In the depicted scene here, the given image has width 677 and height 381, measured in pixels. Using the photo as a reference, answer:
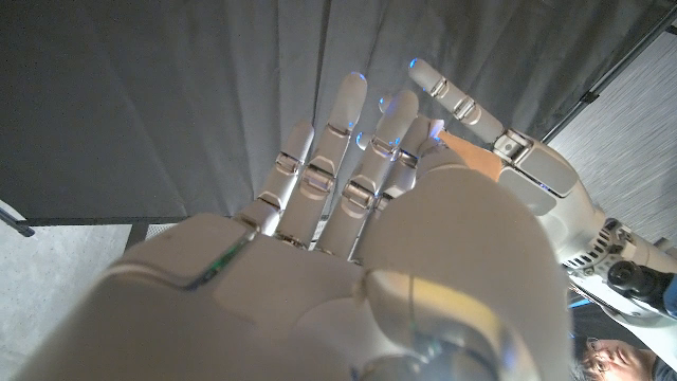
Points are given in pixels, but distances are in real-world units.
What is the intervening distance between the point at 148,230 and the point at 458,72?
167.4cm

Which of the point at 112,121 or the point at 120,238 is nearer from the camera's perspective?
the point at 112,121

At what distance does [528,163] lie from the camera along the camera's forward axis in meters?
0.19

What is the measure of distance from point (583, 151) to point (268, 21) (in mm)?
1867

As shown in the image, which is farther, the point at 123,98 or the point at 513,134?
the point at 123,98

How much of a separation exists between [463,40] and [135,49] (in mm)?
646

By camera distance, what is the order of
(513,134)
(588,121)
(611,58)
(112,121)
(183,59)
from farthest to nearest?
(588,121)
(611,58)
(112,121)
(183,59)
(513,134)

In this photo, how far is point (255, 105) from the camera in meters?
0.53

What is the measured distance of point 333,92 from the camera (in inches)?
21.56

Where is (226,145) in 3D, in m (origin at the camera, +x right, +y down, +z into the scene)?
(-0.291, -0.124, 0.590)

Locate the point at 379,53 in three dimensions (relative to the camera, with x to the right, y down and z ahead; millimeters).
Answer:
(78, -290, 507)

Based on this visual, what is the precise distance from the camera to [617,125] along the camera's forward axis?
50.94 inches

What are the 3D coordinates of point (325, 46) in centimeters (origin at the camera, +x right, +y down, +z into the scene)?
(-3.6, -28.5, 47.5)

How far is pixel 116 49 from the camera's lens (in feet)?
1.34

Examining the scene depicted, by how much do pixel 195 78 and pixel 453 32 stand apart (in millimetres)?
544

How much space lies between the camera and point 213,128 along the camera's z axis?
55.2 cm

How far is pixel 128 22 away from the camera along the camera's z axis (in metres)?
0.39

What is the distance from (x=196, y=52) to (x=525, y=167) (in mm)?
539

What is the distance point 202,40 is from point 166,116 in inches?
7.21

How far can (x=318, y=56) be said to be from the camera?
1.598 ft

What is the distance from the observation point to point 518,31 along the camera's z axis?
52.7cm

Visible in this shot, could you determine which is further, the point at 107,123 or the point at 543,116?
the point at 543,116

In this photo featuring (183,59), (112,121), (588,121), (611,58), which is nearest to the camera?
(183,59)
